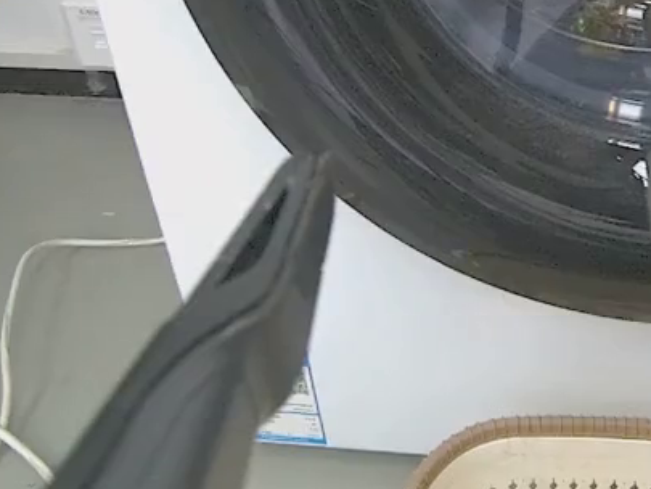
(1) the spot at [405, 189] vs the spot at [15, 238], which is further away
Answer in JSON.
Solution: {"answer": "spot at [15, 238]"}
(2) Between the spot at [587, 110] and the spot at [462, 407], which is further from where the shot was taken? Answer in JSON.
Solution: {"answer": "spot at [462, 407]"}
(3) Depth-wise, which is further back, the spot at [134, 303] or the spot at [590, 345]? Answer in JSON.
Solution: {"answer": "spot at [134, 303]"}
